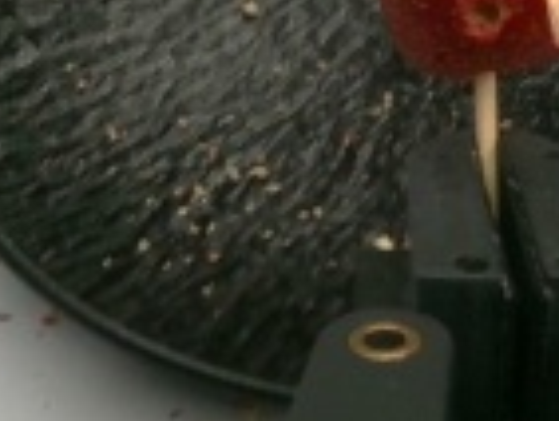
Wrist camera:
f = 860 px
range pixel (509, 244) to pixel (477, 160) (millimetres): 13
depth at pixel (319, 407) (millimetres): 65
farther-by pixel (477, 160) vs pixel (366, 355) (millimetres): 27
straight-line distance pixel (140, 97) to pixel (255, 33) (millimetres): 42
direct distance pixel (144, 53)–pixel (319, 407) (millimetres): 174
